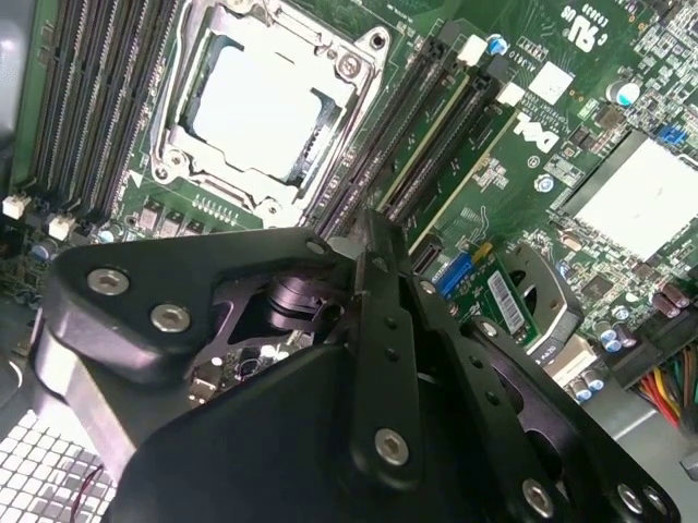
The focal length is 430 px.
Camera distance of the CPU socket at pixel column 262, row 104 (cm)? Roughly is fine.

approx. 17 cm

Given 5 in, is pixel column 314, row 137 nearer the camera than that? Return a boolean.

false

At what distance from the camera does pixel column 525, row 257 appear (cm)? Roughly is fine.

approx. 17 cm

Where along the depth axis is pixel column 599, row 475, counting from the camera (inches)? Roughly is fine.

approx. 3 in

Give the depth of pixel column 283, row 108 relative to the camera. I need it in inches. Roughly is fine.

approx. 7 in

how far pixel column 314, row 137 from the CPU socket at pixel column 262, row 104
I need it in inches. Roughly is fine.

approx. 1 in

